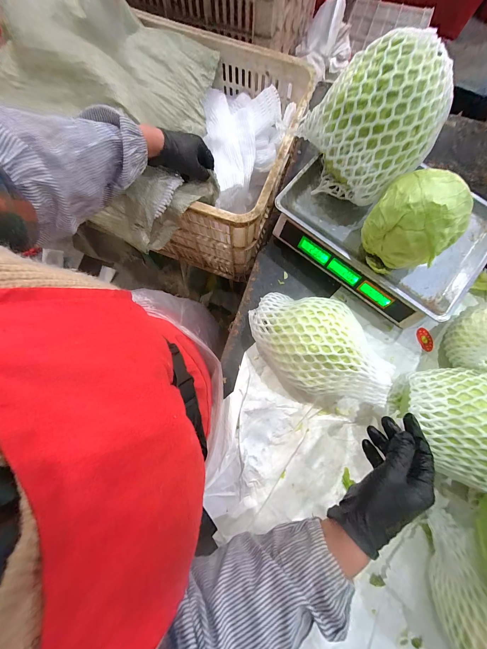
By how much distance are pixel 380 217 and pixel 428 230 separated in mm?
62

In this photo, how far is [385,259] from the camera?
369mm

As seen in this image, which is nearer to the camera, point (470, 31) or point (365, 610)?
point (365, 610)

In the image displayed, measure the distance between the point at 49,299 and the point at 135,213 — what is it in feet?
1.159

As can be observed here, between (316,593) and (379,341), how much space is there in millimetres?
383

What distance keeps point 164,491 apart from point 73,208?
380 mm

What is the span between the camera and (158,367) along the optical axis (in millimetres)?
215

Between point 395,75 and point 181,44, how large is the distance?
1.705 feet

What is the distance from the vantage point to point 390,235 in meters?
0.338

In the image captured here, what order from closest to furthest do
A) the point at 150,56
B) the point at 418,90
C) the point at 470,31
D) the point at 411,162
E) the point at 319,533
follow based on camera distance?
the point at 319,533 < the point at 418,90 < the point at 411,162 < the point at 150,56 < the point at 470,31

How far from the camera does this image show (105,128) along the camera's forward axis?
1.091 ft

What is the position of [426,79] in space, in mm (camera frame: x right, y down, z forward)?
(220, -294, 296)

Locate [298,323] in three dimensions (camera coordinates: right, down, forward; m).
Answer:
(0.080, -0.002, 0.361)

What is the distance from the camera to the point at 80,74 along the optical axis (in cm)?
42.7

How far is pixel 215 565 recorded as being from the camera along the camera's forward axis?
0.279 m

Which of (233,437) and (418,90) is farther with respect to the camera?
(233,437)

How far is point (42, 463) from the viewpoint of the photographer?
114mm

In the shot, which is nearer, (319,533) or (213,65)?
(319,533)

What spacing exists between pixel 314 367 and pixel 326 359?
2.2 centimetres

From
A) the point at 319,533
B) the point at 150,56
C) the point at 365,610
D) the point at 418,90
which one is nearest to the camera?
the point at 319,533

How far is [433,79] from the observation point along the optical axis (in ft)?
0.968

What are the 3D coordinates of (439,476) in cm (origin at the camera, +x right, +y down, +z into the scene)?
(33.7, 26.1, 42.2)

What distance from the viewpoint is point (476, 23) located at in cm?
146.6
